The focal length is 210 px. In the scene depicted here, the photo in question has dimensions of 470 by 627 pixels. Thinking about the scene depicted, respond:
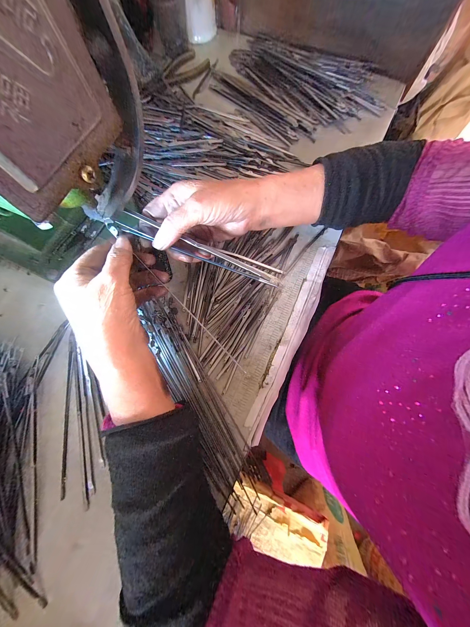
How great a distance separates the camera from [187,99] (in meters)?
0.343

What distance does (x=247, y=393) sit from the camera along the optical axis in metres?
0.238

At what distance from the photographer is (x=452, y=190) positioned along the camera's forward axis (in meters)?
0.195

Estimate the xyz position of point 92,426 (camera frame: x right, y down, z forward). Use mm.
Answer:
(-158, 126, 230)

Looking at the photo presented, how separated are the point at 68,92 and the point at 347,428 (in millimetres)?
309

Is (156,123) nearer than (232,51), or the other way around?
(156,123)

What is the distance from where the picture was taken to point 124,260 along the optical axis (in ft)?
0.598

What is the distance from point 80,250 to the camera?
0.842 ft

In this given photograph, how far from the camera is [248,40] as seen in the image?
0.377 meters

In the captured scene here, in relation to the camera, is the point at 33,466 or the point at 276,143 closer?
the point at 33,466

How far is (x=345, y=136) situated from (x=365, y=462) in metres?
0.445

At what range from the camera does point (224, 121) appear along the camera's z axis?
32.6 centimetres

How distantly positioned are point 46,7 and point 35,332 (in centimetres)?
27.8

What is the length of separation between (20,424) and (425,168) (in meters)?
0.508

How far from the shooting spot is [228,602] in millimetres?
129

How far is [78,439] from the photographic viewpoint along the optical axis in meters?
0.228

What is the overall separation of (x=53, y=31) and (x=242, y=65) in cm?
41.7

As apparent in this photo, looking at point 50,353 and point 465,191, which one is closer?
point 465,191

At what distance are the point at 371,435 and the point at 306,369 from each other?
0.155m

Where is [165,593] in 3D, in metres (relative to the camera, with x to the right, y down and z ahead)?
(-0.042, 0.172, 0.127)

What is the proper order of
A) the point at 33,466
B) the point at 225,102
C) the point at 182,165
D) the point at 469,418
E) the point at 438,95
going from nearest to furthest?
the point at 469,418
the point at 33,466
the point at 182,165
the point at 225,102
the point at 438,95

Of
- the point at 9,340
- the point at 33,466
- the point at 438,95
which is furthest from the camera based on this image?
the point at 438,95

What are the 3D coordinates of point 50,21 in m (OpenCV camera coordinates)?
(-0.082, -0.130, 0.092)
